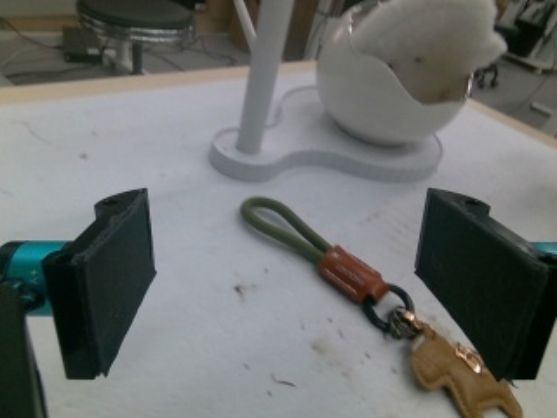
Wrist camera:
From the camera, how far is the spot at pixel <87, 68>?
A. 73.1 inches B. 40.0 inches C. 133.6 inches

A

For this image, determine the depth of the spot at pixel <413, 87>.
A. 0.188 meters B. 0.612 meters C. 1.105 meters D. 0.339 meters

D

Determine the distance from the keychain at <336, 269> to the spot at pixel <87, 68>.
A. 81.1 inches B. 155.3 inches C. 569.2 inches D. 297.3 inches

A

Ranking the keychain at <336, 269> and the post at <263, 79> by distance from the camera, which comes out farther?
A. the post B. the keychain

A

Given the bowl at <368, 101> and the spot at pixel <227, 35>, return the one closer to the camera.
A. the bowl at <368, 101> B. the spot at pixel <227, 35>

A

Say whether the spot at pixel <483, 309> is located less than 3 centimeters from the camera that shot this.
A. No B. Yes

A

